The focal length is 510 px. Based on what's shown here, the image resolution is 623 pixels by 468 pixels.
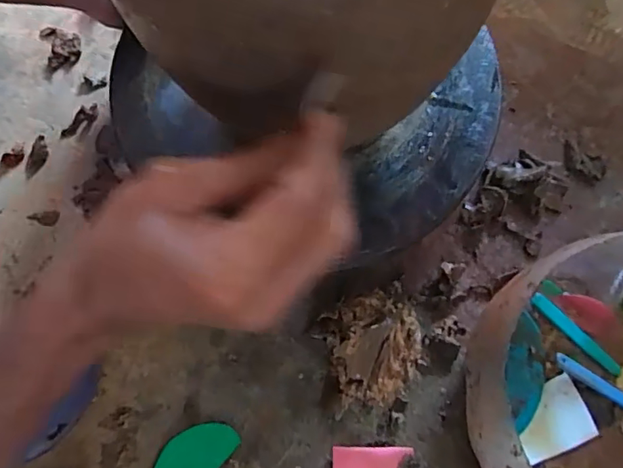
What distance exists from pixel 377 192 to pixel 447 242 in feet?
0.397

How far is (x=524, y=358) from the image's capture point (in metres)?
0.439

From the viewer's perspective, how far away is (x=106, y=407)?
45.1cm

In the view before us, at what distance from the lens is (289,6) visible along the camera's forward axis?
213 millimetres

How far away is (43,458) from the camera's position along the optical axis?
1.409ft

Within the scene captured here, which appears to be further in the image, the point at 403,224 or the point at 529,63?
the point at 529,63

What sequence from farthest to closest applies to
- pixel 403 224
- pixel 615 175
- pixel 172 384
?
1. pixel 615 175
2. pixel 172 384
3. pixel 403 224

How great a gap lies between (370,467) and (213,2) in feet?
1.247

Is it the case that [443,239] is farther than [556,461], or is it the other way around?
[443,239]

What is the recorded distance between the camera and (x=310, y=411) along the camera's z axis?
451mm

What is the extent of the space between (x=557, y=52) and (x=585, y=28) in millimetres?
46

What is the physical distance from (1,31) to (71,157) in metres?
0.193

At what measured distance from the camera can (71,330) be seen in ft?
0.809

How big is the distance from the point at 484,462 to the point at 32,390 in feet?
1.011

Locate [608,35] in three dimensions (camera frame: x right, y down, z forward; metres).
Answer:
(0.341, -0.227, 0.577)

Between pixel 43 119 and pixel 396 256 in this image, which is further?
pixel 43 119

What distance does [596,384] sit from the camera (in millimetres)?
431

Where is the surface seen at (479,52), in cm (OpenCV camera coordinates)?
(15.2, -16.4, 45.7)

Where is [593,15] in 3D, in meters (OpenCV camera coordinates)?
(0.327, -0.253, 0.583)

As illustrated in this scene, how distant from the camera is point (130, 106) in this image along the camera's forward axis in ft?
1.475

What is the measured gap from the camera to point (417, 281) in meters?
0.488

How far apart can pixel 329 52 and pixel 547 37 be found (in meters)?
0.462

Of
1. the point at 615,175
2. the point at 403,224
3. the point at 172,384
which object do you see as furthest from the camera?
the point at 615,175
